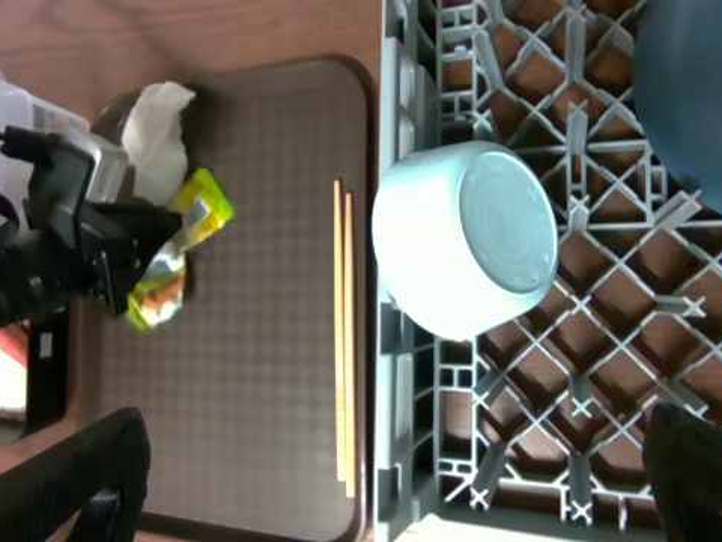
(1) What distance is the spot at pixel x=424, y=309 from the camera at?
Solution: 26.6 centimeters
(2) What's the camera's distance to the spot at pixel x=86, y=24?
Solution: 53.9 centimeters
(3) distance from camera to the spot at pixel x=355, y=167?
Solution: 40.0 centimeters
